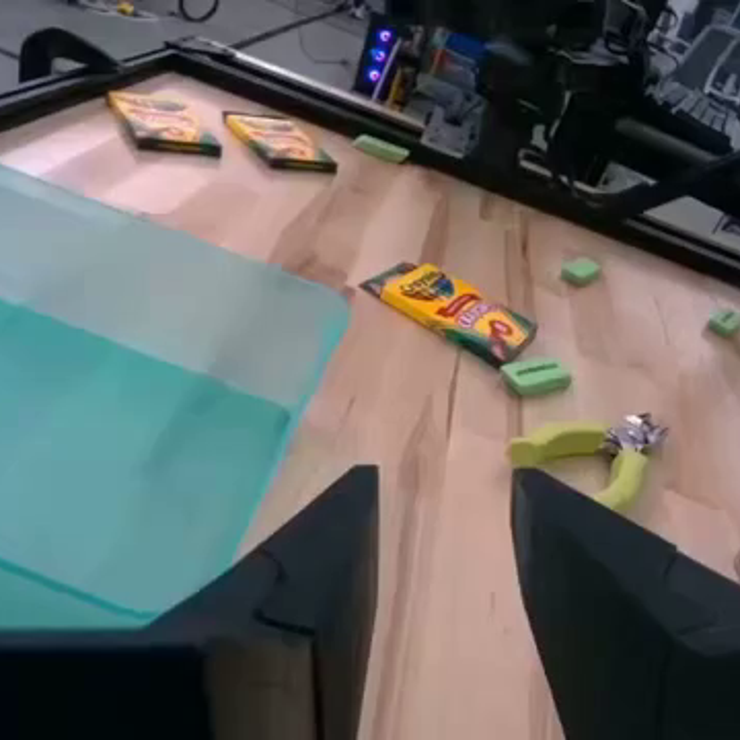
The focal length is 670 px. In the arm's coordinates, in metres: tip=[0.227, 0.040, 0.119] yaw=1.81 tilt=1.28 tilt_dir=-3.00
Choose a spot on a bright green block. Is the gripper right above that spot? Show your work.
Bright green block: pixel (724, 321)
Spot straight below the gripper: below the picture
Offset right in the picture ≈ 0.273 m
Offset up in the picture ≈ 0.323 m
Picture right, in the arm's axes = (cos(yaw), sin(yaw)) = (cos(1.81), sin(1.81)) = (-0.237, 0.972)
Picture up, in the arm's axes = (-sin(yaw), cos(yaw)) = (-0.972, -0.237)
Move = offset right × picture right + offset up × picture up = 0.273 × (-0.237, 0.972) + 0.323 × (-0.972, -0.237) = (-0.379, 0.189) m
Goal = tip + move = (0.227, 0.040) + (-0.379, 0.189) = (-0.152, 0.229) m
Length of the move = √((-0.379)² + 0.189²) = 0.424 m
Lined up (within 0.02 m)? 0.424 ≥ 0.02, so no
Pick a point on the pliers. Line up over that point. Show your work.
Pliers: pixel (566, 438)
Spot straight below the gripper: below the picture
Offset right in the picture ≈ 0.110 m
Offset up in the picture ≈ 0.153 m
Picture right, in the arm's axes = (cos(yaw), sin(yaw)) = (cos(1.81), sin(1.81)) = (-0.237, 0.972)
Picture up, in the arm's axes = (-sin(yaw), cos(yaw)) = (-0.972, -0.237)
Move = offset right × picture right + offset up × picture up = 0.110 × (-0.237, 0.972) + 0.153 × (-0.972, -0.237) = (-0.175, 0.071) m
Goal = tip + move = (0.227, 0.040) + (-0.175, 0.071) = (0.052, 0.111) m
Length of the move = √((-0.175)² + 0.071²) = 0.189 m
Lined up before the move (within 0.02 m)? 0.189 ≥ 0.02, so no
